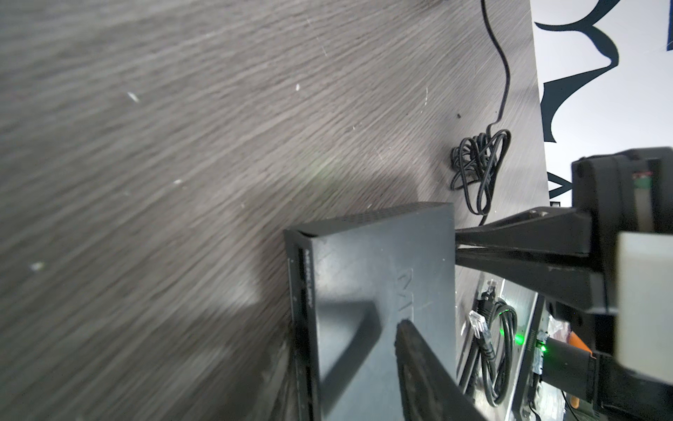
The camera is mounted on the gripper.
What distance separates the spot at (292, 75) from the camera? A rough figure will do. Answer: 0.10 m.
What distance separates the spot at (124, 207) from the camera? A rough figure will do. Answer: 0.06 m.
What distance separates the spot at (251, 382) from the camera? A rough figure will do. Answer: 0.07 m.
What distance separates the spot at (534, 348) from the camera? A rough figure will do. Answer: 0.36 m.
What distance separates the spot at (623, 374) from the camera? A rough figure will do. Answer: 0.29 m.
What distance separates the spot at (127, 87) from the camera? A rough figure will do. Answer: 0.06 m.
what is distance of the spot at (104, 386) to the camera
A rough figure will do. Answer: 0.06 m.
